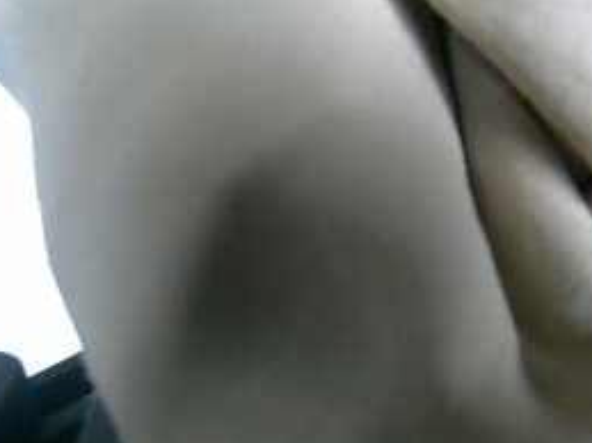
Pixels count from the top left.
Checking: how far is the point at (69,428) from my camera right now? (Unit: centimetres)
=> Maybe 6.6 centimetres.
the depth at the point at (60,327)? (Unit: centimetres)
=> 29.0 centimetres.
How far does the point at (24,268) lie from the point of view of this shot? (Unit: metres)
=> That's 0.288 metres.
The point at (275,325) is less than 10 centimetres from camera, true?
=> Yes
